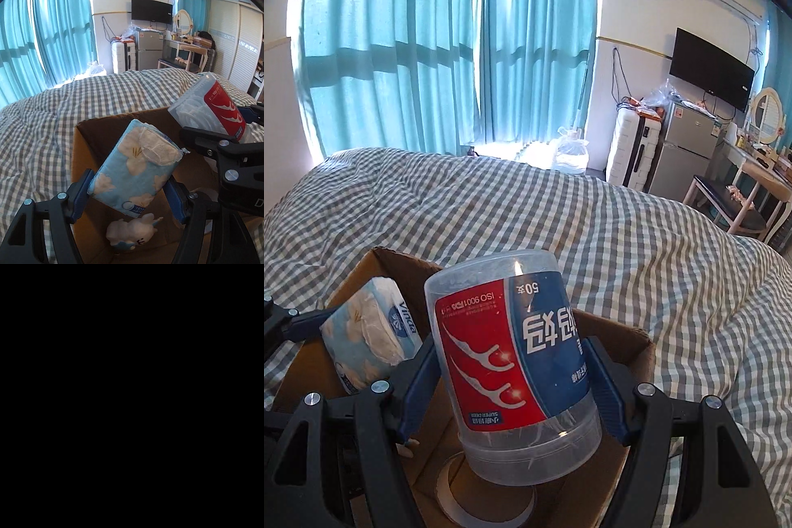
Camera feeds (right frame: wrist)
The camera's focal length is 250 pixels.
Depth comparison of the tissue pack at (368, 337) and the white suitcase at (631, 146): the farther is the white suitcase.
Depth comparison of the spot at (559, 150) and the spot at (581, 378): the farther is the spot at (559, 150).
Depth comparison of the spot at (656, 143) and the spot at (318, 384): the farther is the spot at (656, 143).
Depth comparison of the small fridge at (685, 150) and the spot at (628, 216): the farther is the small fridge at (685, 150).
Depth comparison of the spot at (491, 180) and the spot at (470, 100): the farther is the spot at (470, 100).
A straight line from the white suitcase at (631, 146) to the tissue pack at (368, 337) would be 174 cm long.
